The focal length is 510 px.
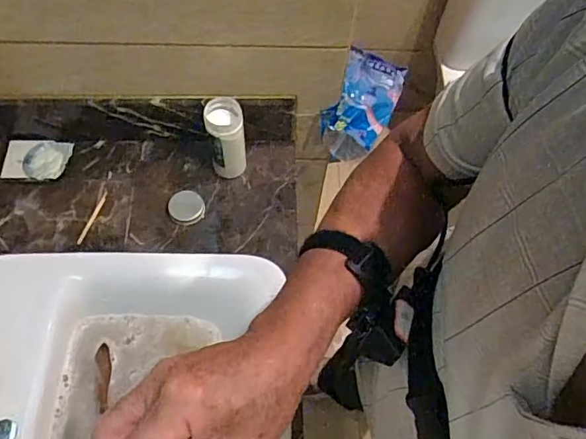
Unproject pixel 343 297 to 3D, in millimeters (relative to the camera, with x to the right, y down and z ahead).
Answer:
(37, 57, 372)

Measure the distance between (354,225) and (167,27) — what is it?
0.456 metres

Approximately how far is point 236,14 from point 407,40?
1026 mm

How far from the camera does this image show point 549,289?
0.266m

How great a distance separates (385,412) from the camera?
1.567 feet

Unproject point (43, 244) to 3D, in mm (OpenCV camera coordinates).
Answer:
(-402, 40, 823)

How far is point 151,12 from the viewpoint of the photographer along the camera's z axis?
68.4 cm

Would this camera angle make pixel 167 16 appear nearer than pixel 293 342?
No

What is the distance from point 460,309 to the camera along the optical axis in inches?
13.05

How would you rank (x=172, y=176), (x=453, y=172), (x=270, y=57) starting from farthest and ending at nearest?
1. (x=172, y=176)
2. (x=270, y=57)
3. (x=453, y=172)

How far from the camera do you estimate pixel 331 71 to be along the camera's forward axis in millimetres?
792

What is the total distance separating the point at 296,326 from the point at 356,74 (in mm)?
714

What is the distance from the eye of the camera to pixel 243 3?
67.3 cm

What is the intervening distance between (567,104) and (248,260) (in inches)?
19.70

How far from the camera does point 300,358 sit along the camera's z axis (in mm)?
331

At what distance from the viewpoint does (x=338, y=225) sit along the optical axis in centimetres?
41.4

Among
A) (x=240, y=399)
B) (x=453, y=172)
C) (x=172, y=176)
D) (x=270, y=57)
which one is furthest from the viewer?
(x=172, y=176)

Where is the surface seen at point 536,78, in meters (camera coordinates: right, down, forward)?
(0.140, -0.081, 0.294)

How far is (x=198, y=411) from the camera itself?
0.953ft

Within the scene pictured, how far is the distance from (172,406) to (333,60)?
0.608 m

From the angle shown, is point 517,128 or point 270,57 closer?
point 517,128

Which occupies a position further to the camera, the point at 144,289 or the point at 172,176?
the point at 172,176

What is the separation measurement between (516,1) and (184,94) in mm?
821
